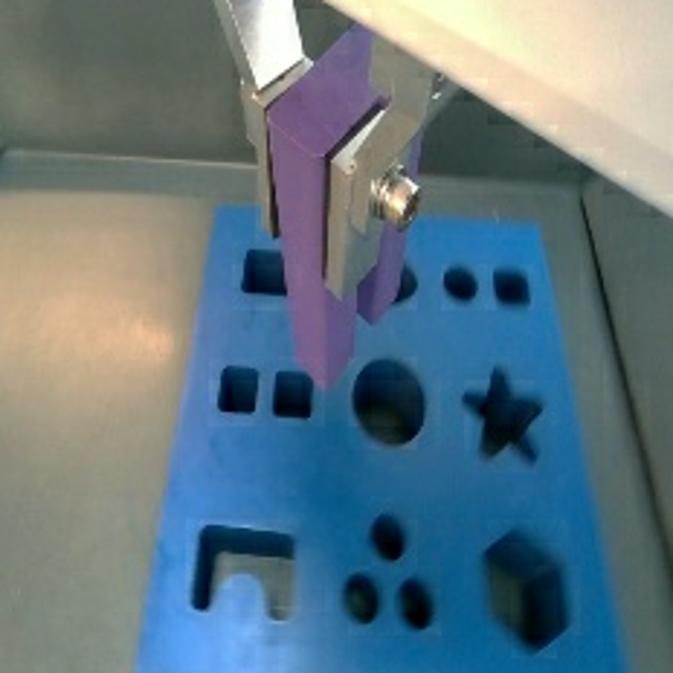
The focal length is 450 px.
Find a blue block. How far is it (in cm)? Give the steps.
Location: (424, 523)
Edges: (174, 450), (583, 472)
Size in pixels = √((583 - 174)² + (472 - 450)²) = 410 px
Actual size ≈ 22.8 cm
Distance = focal length · actual size / size in pixels = 450 · 22.8 / 410 = 25.0 cm
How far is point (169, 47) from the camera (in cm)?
36.6
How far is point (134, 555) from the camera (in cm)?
28.4
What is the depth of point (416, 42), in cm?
7.6
